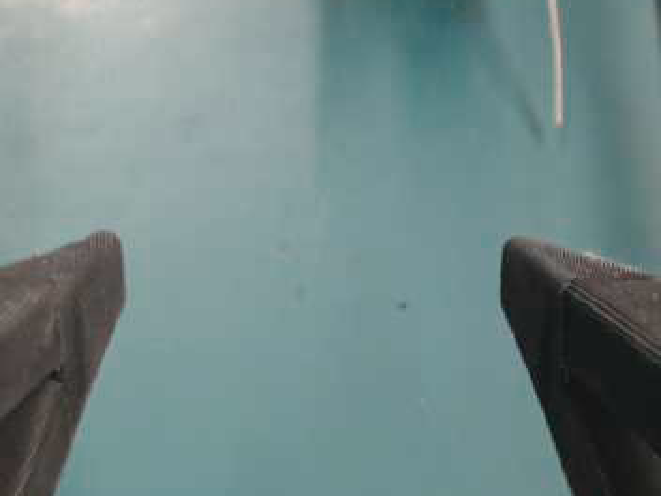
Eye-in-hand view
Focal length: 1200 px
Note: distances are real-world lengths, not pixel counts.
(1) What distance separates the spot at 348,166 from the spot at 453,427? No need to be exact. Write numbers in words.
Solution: Three inches.
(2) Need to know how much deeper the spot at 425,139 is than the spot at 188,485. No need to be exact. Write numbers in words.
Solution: Two inches.
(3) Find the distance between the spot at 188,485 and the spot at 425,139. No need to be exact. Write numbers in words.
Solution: Five inches.
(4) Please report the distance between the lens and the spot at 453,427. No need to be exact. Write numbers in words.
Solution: Eleven inches.
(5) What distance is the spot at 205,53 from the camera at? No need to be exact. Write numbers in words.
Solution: Fourteen inches.
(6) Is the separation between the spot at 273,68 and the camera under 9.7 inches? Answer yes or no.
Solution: No.
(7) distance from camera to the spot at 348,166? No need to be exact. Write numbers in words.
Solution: Thirteen inches.
